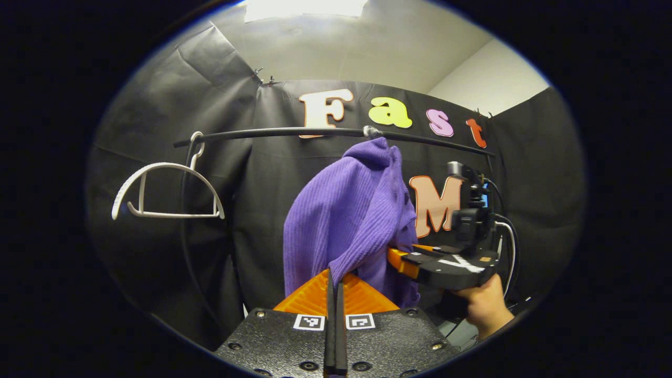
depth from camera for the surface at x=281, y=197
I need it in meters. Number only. 0.596
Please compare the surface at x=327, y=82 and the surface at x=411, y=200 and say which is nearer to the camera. surface at x=411, y=200
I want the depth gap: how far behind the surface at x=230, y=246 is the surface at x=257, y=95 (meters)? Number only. 0.205
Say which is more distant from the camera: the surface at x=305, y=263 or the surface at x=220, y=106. surface at x=220, y=106
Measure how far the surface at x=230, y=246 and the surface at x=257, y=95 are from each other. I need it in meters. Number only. 0.853
